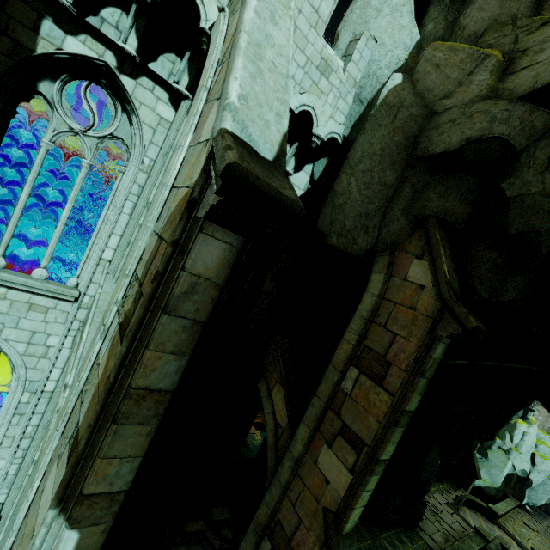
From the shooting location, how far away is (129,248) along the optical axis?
7.02 m

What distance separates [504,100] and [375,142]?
2716mm

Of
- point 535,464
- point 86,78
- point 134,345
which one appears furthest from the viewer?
point 535,464

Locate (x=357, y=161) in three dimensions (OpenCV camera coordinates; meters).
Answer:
(2.33, -3.23, 7.81)

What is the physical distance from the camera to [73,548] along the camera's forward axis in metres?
2.99

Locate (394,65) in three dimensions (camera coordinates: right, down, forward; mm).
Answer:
(3460, -6040, 7938)

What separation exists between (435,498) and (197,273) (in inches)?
1046

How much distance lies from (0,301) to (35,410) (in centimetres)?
317

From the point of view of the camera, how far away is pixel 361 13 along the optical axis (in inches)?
332

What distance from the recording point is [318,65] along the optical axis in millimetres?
7438

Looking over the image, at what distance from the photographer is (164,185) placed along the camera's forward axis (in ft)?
13.4

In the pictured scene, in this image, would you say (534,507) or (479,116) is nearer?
(479,116)

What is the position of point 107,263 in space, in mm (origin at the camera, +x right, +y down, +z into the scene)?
(-4392, -305, 7227)

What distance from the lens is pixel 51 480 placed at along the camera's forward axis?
12.0ft

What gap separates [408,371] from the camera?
618 centimetres

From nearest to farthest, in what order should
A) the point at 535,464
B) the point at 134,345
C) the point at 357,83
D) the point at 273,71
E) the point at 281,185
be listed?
the point at 281,185
the point at 134,345
the point at 273,71
the point at 357,83
the point at 535,464

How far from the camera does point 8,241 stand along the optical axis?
6469 millimetres

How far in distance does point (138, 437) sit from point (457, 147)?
811 cm

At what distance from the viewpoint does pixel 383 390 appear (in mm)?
6535

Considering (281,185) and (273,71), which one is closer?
(281,185)

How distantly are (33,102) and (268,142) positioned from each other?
6.86 m

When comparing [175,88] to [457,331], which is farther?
[175,88]

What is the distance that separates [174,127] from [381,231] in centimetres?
607
